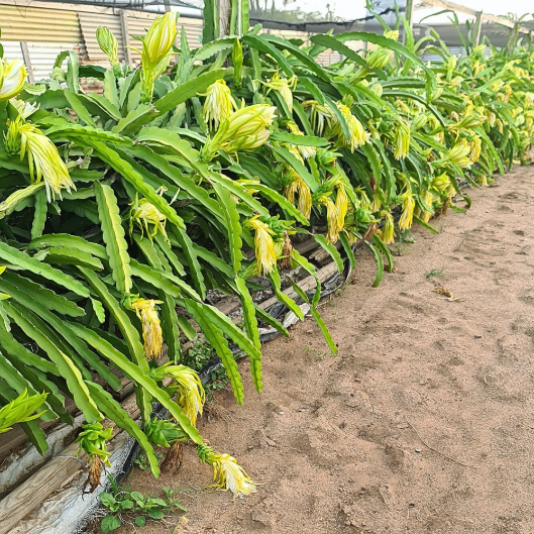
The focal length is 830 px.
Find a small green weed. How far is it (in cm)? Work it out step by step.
Pixel: (134, 506)
Endpoints: (104, 507), (180, 504)
Apparent span = √((180 - 104)² + (507 - 504)²) = 76 px
Physical span ≈ 18.7 cm
Distance = focal length × physical span / apparent span = 830 × 18.7 / 76 = 204.2 cm
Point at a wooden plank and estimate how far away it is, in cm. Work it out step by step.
Pixel: (303, 286)
Endpoints: (260, 307), (336, 268)
Apparent span = √((336 - 260)² + (307 - 268)²) = 85 px
Physical span ≈ 32.7 cm
Distance = focal length × physical span / apparent span = 830 × 32.7 / 85 = 319.3 cm
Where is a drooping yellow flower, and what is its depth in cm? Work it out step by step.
Pixel: (39, 157)
Endpoints: (11, 121), (68, 192)
Apparent span = √((68 - 11)² + (192 - 121)²) = 91 px
Physical span ≈ 21.5 cm
Distance = focal length × physical span / apparent span = 830 × 21.5 / 91 = 196.1 cm
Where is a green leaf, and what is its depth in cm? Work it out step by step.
Pixel: (126, 333)
Endpoints: (88, 269), (148, 420)
Apparent span = √((148 - 88)² + (420 - 269)²) = 162 px
Physical span ≈ 40.5 cm
Distance = focal length × physical span / apparent span = 830 × 40.5 / 162 = 207.5 cm
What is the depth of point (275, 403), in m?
2.451
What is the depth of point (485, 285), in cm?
321.6
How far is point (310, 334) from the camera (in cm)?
284.4
